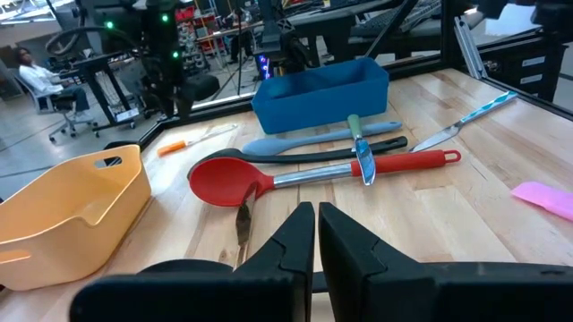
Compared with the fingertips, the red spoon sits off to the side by 100 mm left.
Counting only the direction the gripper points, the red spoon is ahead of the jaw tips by 255 mm.
